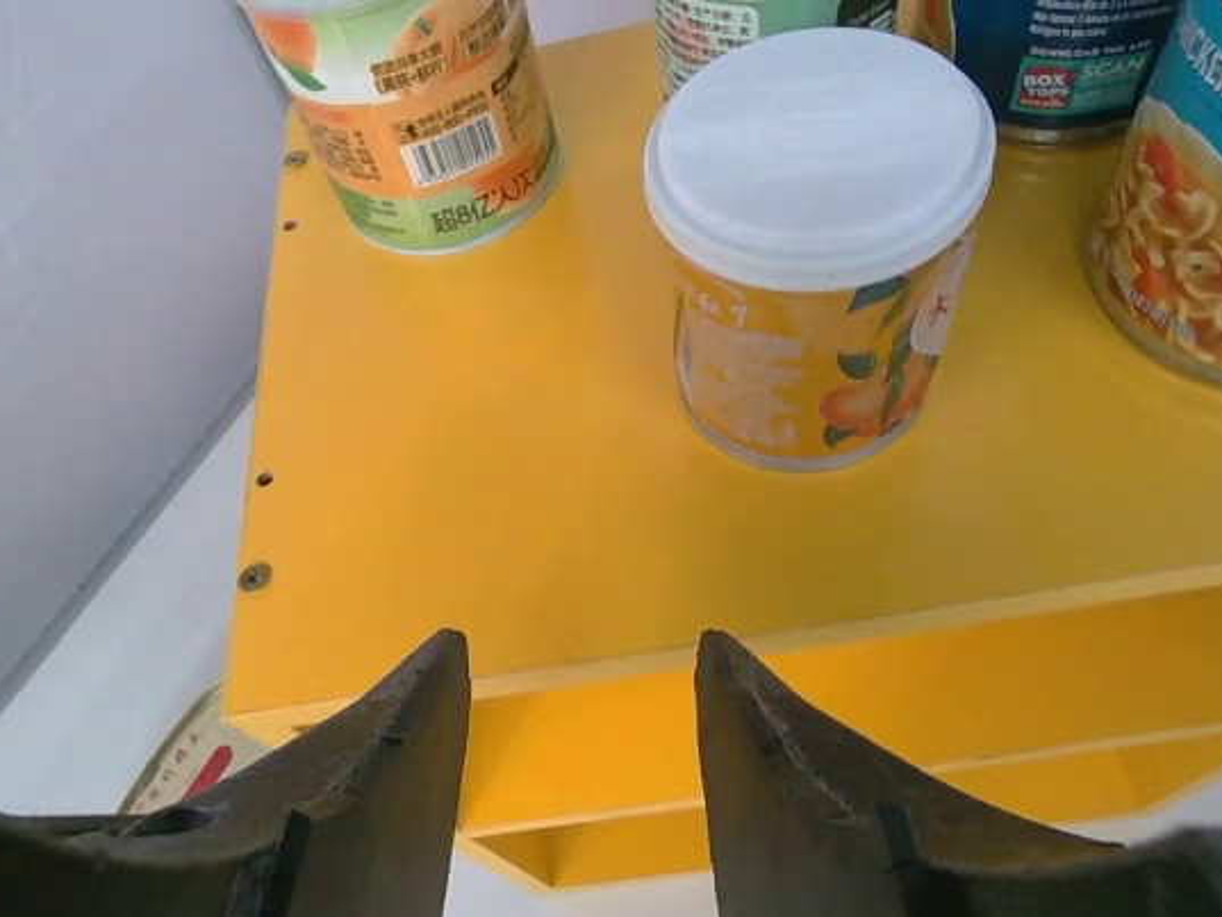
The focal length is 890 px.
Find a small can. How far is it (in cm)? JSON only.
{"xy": [424, 112], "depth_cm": 23.7}
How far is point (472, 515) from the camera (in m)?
0.232
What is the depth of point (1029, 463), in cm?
21.2
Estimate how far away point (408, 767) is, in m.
0.094
